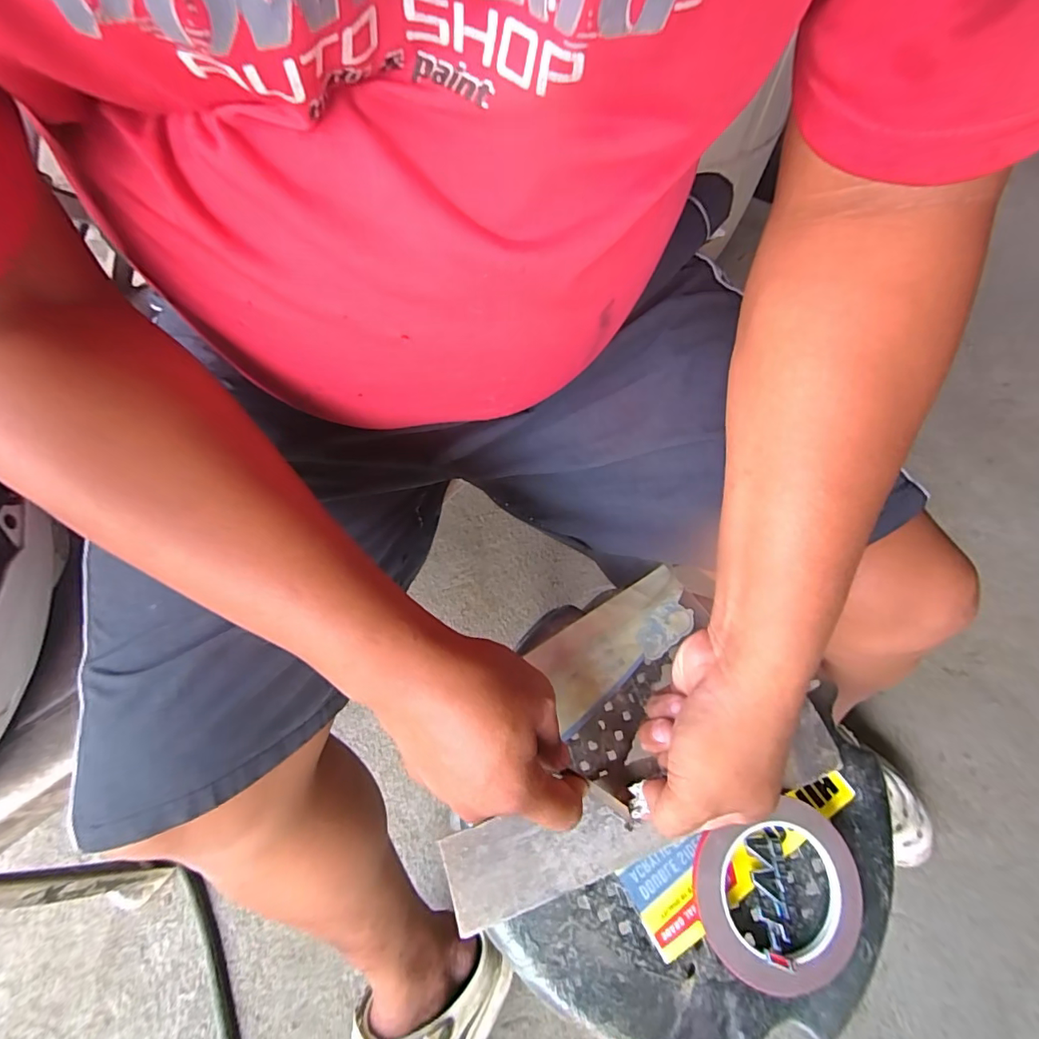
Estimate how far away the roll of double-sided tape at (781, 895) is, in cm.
33.1
